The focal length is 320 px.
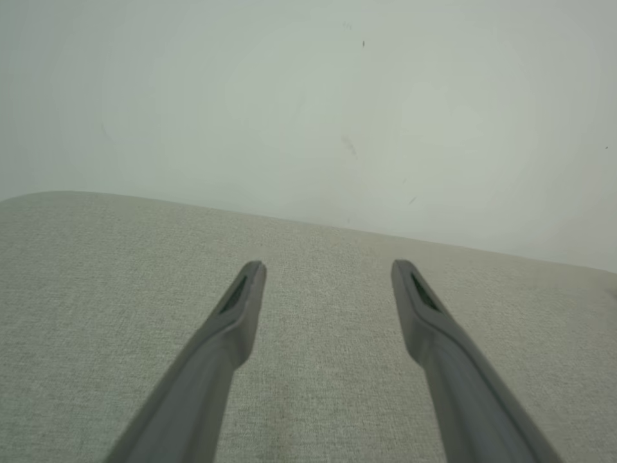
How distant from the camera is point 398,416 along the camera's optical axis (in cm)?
19.5

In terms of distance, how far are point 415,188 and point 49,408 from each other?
24.87 inches

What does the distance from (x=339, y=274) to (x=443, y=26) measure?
48.3 centimetres

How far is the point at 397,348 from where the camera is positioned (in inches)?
9.62

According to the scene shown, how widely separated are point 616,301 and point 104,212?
683 millimetres

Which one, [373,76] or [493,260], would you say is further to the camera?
[373,76]

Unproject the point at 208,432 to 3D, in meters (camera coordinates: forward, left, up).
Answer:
(0.062, 0.020, -0.041)

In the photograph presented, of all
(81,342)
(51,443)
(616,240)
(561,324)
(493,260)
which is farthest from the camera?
(616,240)

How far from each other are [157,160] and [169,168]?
0.025 m

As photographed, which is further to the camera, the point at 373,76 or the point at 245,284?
the point at 373,76

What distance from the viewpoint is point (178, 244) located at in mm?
322

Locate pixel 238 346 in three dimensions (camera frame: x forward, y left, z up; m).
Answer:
(0.080, 0.018, -0.030)

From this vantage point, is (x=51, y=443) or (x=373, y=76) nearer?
(x=51, y=443)

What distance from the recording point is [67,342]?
0.662ft

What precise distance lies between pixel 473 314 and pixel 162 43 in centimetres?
59.0

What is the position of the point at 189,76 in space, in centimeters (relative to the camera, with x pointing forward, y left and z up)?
(53.4, 19.7, 25.8)

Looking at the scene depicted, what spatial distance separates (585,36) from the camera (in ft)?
1.775

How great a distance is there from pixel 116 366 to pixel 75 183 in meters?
0.550

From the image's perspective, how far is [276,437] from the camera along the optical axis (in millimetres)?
172

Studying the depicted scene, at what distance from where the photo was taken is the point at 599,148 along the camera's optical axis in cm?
63.2

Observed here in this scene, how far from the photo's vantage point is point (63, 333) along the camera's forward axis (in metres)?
0.207

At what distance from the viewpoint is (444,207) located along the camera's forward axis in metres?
0.671

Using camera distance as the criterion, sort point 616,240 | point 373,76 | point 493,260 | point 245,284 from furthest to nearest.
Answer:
point 616,240, point 373,76, point 493,260, point 245,284
